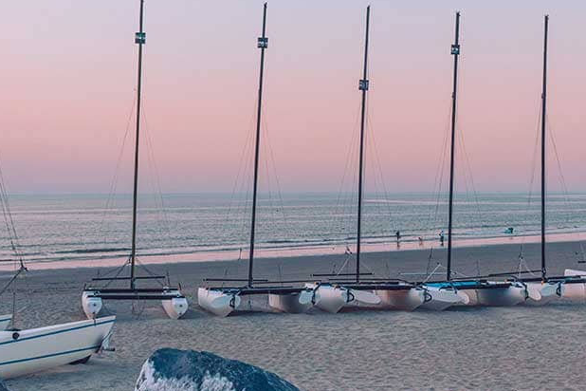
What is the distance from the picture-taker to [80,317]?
27.7 m

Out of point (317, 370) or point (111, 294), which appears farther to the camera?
point (111, 294)

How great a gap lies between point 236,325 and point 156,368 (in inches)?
851

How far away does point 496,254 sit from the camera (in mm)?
55083

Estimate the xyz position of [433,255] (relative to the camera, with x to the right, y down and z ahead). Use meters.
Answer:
(8.68, 3.70, 52.62)

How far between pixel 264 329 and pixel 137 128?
36.6 ft

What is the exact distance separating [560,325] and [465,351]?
5.04 meters

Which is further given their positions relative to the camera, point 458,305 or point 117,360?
point 458,305

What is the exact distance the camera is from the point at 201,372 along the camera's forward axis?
3.50m

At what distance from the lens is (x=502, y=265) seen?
158ft

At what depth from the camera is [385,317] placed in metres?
25.7

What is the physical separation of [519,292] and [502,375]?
476 inches

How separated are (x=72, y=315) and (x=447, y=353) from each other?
13.4 metres

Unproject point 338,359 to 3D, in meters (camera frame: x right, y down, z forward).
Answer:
(1.01, 3.49, 18.66)

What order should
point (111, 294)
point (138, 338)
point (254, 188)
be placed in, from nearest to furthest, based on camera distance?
1. point (138, 338)
2. point (111, 294)
3. point (254, 188)

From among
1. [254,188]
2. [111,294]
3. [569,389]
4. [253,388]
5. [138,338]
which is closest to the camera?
[253,388]

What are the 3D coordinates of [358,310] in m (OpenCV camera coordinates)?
(2.08, 3.58, 27.01)

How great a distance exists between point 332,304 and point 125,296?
627cm

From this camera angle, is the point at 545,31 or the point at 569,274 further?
the point at 545,31

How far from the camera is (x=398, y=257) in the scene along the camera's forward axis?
53.2m

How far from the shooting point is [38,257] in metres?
57.1

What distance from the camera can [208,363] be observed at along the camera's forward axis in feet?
11.6

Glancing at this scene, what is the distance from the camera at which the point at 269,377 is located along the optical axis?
11.6ft
